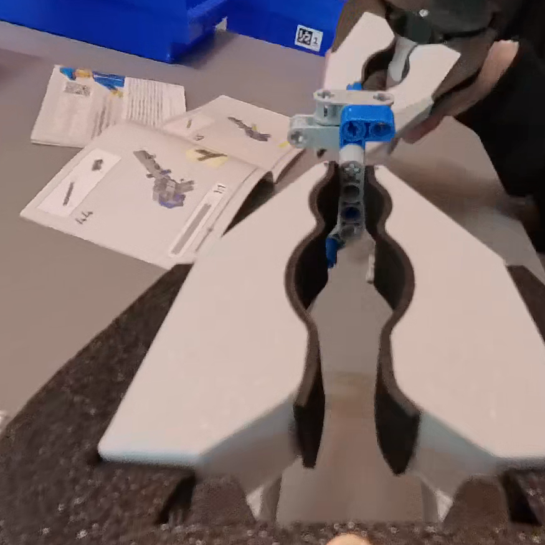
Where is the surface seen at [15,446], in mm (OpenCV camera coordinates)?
(-32, 21, 74)

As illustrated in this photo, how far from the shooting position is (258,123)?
0.45 meters

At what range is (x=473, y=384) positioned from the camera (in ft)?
0.23

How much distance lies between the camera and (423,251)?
0.318ft

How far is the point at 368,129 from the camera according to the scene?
0.13 m

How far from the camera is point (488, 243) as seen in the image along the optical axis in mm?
355

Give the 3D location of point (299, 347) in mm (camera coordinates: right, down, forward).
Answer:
(6, 11, 81)

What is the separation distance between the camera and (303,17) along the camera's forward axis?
0.73 m

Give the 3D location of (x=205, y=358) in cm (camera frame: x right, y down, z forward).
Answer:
(-0.9, 1.2, 8.2)

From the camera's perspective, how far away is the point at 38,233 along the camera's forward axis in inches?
11.43

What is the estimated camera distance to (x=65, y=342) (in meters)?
0.24

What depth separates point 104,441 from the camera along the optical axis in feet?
0.24
